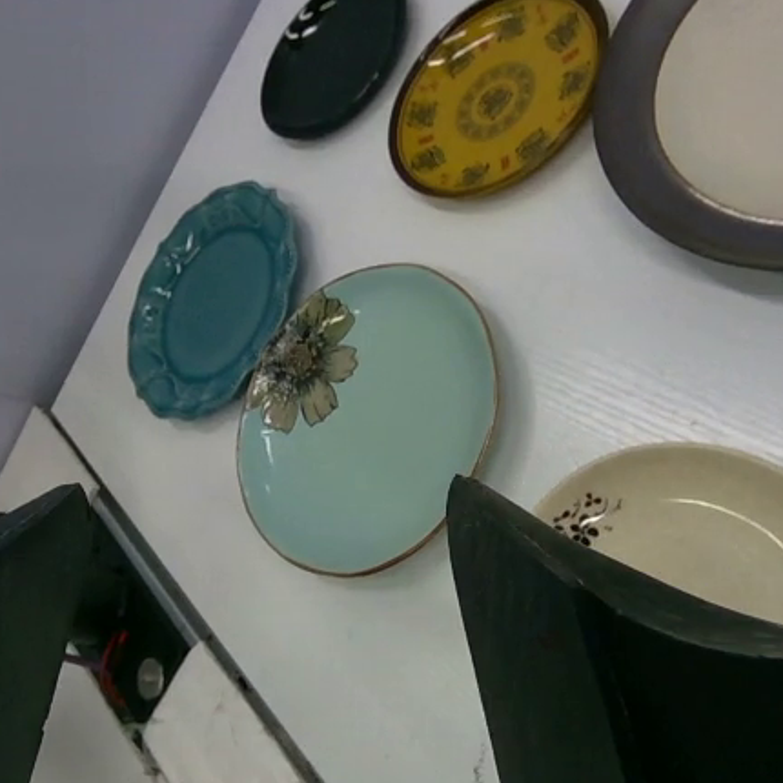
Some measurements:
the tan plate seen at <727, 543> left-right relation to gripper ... right
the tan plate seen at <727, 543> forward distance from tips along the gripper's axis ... 7 cm
